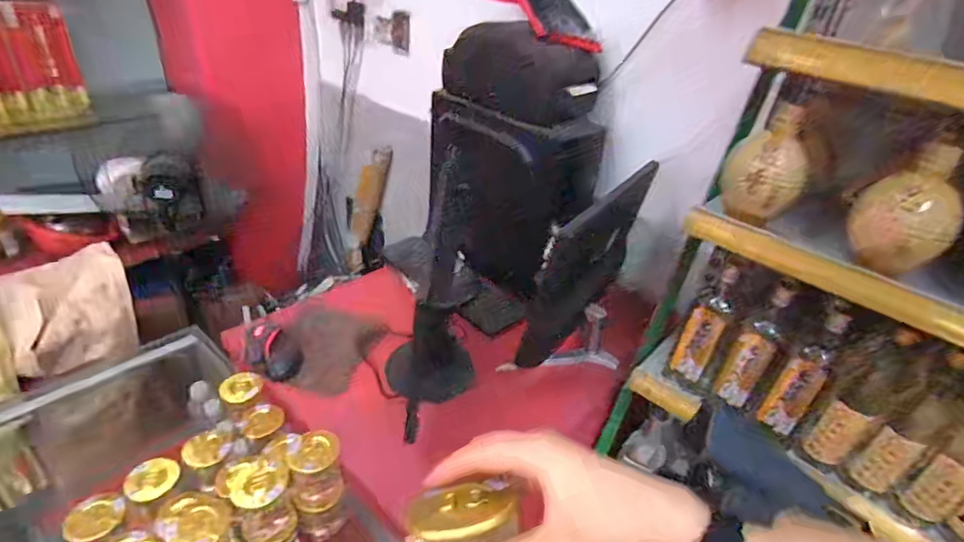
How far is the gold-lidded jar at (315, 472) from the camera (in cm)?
67.6
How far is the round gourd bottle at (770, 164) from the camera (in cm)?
72.9
